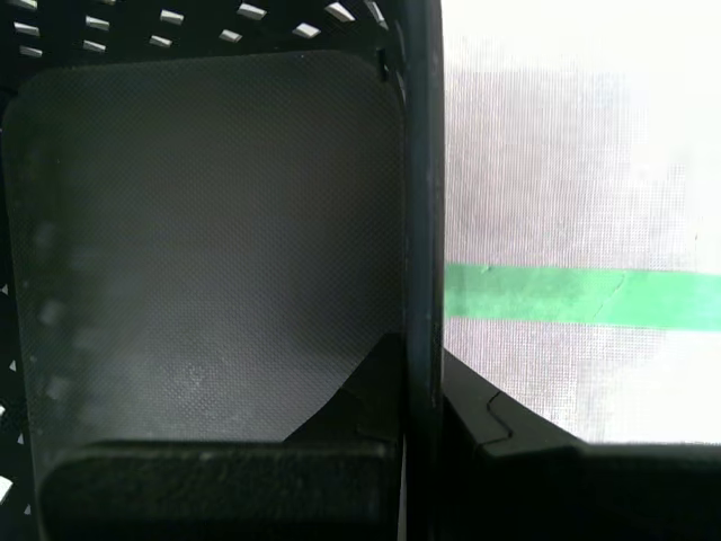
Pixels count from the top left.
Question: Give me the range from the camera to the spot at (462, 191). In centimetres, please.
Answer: 15.0 centimetres

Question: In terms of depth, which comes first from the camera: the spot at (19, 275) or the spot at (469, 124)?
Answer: the spot at (469, 124)

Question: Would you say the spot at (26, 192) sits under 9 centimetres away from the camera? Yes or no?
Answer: no

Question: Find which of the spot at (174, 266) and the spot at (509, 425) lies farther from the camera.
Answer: the spot at (174, 266)

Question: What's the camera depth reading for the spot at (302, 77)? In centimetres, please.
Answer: 14.6 centimetres

